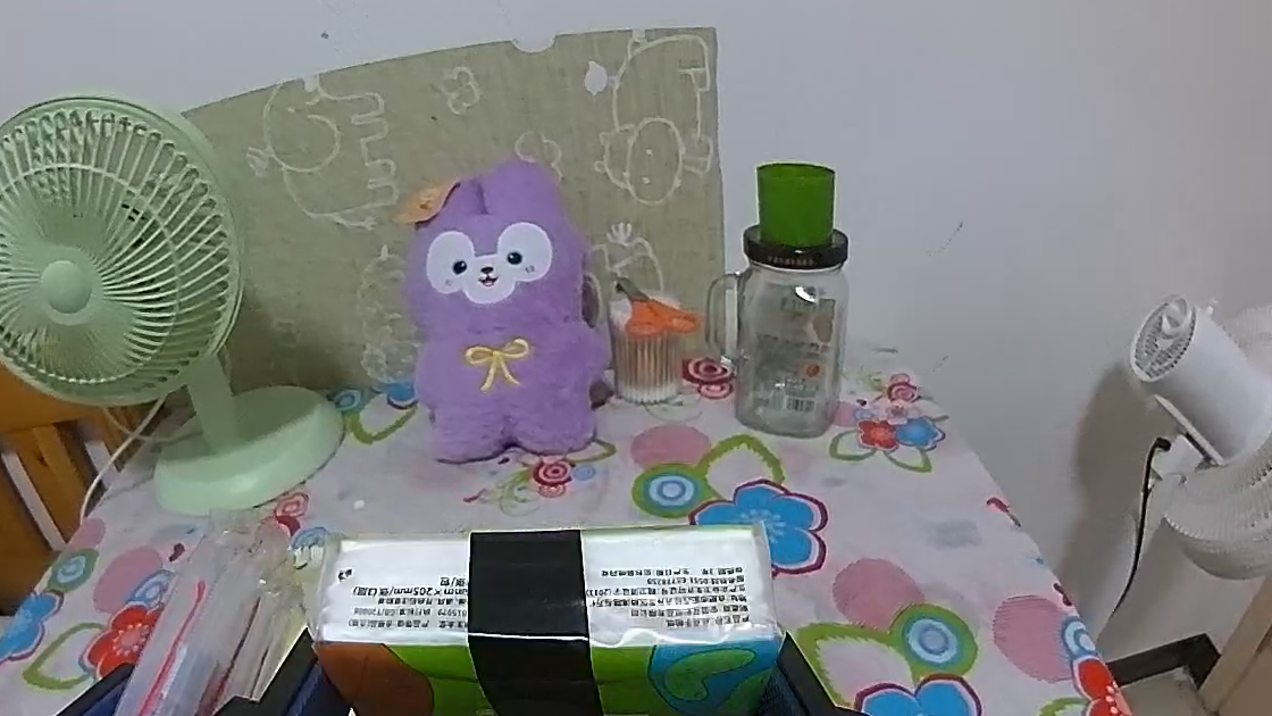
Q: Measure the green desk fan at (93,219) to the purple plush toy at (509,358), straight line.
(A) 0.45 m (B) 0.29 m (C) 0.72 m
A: B
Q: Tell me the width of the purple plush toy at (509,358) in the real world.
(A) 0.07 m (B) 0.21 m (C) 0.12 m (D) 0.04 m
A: C
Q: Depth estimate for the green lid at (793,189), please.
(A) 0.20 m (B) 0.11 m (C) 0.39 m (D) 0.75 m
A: C
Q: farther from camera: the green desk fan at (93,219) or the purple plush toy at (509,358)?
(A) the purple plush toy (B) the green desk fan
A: A
